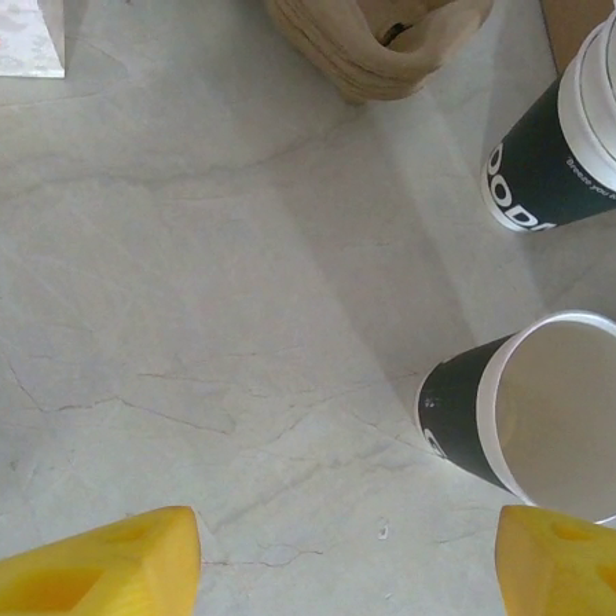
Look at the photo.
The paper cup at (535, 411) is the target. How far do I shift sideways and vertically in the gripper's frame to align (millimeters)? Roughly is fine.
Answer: Right 111 mm; down 106 mm
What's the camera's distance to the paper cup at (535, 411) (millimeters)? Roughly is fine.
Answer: 312 mm
